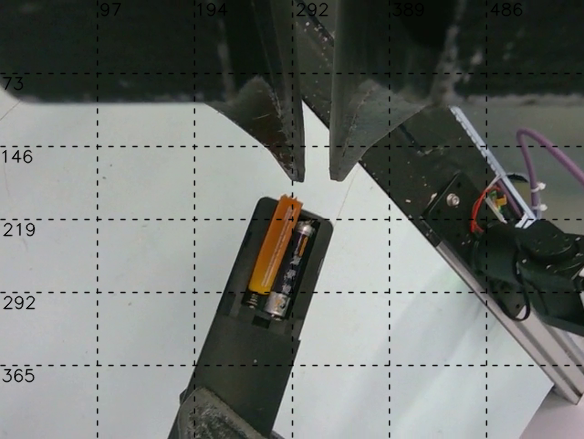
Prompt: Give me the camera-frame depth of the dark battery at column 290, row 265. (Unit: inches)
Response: 6.9

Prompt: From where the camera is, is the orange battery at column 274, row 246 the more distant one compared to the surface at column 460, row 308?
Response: no

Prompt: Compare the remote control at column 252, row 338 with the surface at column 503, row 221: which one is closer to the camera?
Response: remote control at column 252, row 338

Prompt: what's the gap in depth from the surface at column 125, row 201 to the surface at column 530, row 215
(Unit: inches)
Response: 5.9

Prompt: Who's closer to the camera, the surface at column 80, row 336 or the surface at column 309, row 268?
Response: surface at column 309, row 268

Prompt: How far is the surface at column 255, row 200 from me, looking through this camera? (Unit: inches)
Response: 14.3

